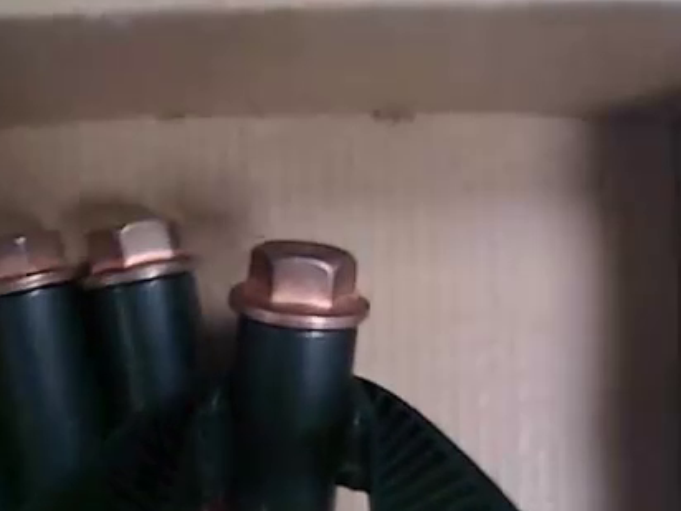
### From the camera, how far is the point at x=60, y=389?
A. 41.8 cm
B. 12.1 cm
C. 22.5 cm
B. 12.1 cm

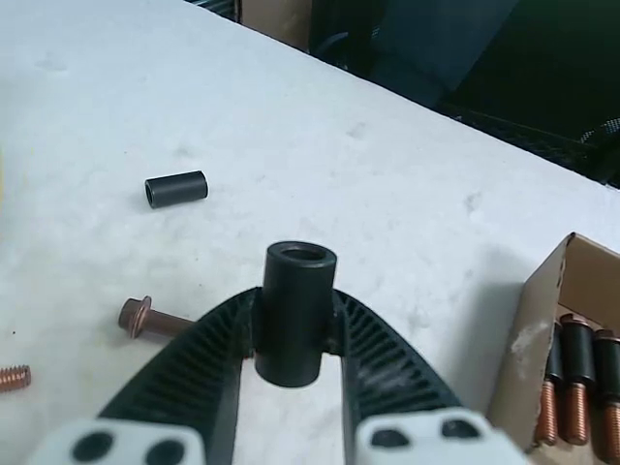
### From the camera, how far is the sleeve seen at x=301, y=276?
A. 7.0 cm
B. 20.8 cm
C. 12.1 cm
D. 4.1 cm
C. 12.1 cm

